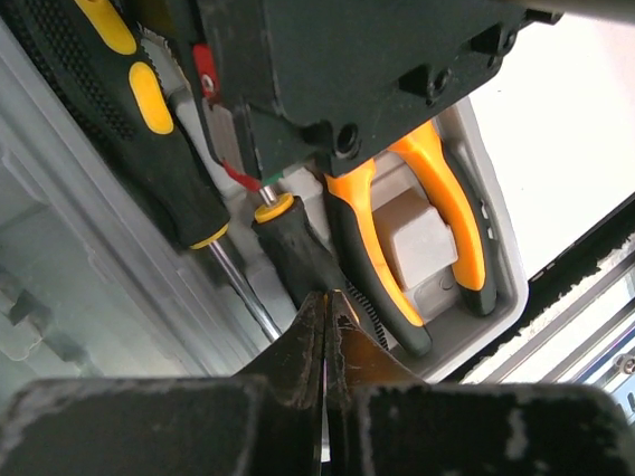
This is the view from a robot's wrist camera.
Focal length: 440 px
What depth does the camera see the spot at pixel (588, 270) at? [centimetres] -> Somewhere near 22.8 cm.
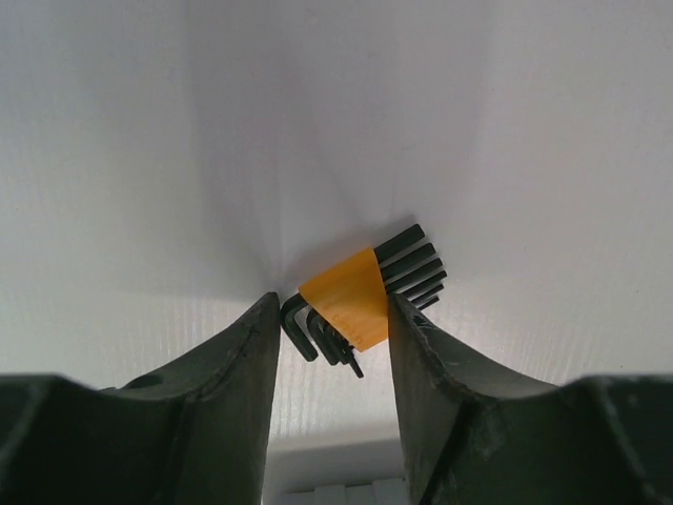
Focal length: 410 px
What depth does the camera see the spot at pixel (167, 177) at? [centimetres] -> Somewhere near 13.1 cm.
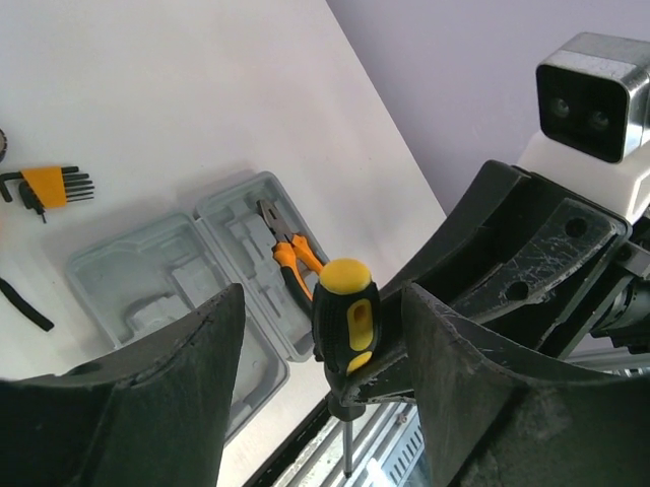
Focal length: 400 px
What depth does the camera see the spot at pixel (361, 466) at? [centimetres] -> Somewhere near 44.3 cm.
